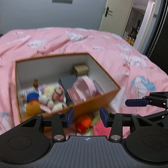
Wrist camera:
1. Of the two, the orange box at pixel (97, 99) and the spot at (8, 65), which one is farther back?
spot at (8, 65)
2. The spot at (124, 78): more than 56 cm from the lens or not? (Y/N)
N
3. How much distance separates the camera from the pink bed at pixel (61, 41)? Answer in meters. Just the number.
0.640
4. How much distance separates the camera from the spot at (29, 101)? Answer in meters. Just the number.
0.245
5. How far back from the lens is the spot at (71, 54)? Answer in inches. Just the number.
14.5
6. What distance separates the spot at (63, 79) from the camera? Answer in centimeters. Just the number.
37.5
